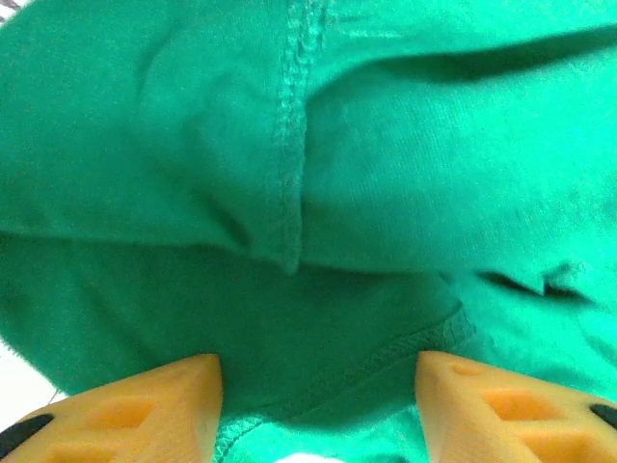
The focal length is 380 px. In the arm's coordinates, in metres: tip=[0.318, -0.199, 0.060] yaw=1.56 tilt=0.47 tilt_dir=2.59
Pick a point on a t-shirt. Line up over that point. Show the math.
T-shirt: pixel (311, 192)
Where the gripper would land: (319, 369)
Error right in the picture ≈ -0.005 m
Error up in the picture ≈ 0.043 m
Picture right, in the arm's axes = (cos(yaw), sin(yaw)) = (cos(1.56), sin(1.56)) = (0.011, 1.000)
Picture up, in the arm's axes = (-sin(yaw), cos(yaw)) = (-1.000, 0.011)
Move = error right × picture right + error up × picture up = -0.005 × (0.011, 1.000) + 0.043 × (-1.000, 0.011) = (-0.043, -0.005) m
New position = tip + move = (0.318, -0.199) + (-0.043, -0.005) = (0.275, -0.204) m
Length of the move = √((-0.043)² + (-0.005)²) = 0.043 m
Already lined up (within 0.02 m)? 0.043 ≥ 0.02, so no
